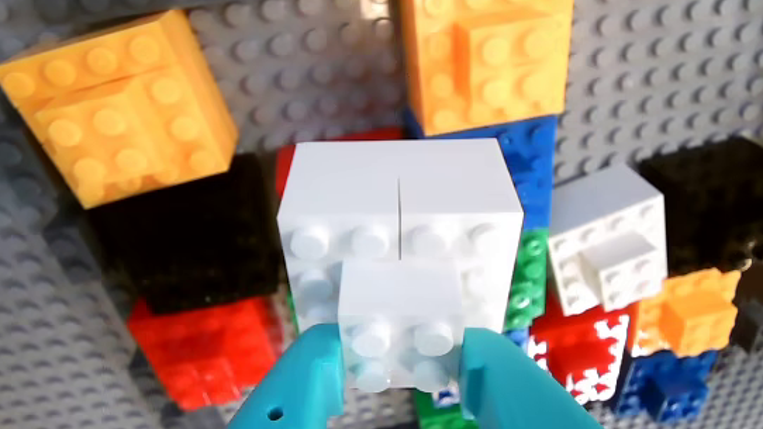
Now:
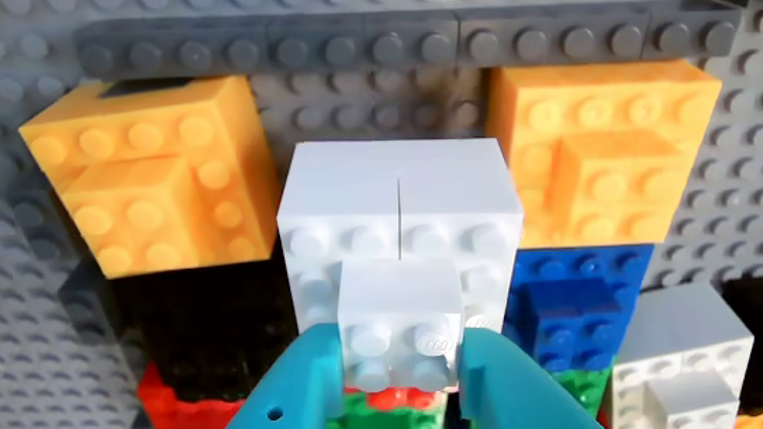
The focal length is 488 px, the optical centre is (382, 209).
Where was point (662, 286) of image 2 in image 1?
[585, 173]
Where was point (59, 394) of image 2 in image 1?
[57, 364]
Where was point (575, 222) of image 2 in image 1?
[476, 89]
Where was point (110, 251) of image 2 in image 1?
[85, 163]
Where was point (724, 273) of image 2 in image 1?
[636, 154]
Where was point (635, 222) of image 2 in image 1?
[524, 81]
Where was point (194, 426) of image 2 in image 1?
[186, 352]
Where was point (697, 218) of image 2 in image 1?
[601, 105]
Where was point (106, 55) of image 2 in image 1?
[60, 2]
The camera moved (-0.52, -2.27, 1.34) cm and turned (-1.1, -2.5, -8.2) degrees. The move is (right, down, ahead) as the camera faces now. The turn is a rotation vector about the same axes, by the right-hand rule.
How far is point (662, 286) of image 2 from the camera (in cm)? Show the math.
Match in image 1: (585, 173)
Lens distortion: small
Corrected for the turn = (585, 173) rotated by (1.1, 2.5, 8.2) degrees = (614, 194)
Disparity in y = 194 - 286 = -92 px
Pixels from centre = 194 - 209 = -15 px
Depth = (focal length * move down - pixels from centre * move ahead) / disparity = (488 * (-2.27) - (-15) * 1.34) / (-92) = (-1107.76 - (-20.1)) / (-92) = -1087.66 / (-92) = 11.8 cm
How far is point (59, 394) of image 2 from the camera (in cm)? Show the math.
Match in image 1: (57, 364)
Lens distortion: small
Corrected for the turn = (57, 364) rotated by (1.1, 2.5, 8.2) degrees = (71, 305)
Disparity in y = 305 - 394 = -89 px
Pixels from centre = 305 - 209 = 96 px
Depth = (focal length * move down - pixels from centre * move ahead) / disparity = (488 * (-2.27) - 96 * 1.34) / (-89) = (-1107.76 - 128.64) / (-89) = -1236.4 / (-89) = 13.9 cm
